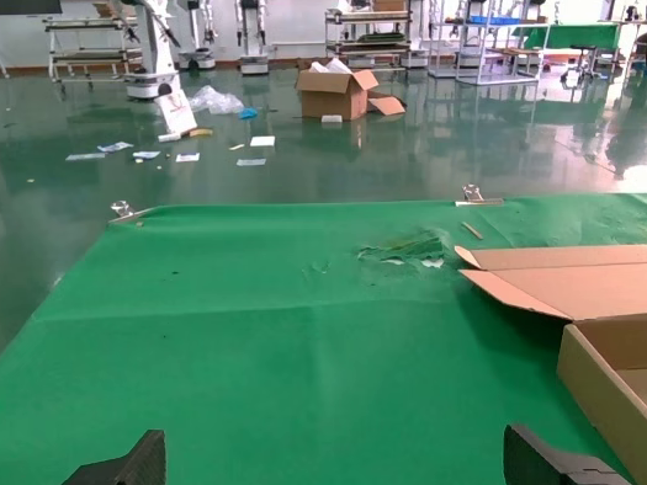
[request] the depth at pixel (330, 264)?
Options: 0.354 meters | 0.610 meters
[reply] 0.610 meters
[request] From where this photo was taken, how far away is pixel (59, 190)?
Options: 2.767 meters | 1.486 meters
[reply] 2.767 meters
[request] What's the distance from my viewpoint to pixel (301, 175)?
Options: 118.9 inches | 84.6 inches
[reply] 118.9 inches
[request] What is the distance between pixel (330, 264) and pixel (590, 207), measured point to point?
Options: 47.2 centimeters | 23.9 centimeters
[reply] 47.2 centimeters
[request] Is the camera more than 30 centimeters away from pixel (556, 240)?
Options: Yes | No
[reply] Yes
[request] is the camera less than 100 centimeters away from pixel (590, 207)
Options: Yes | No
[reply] Yes
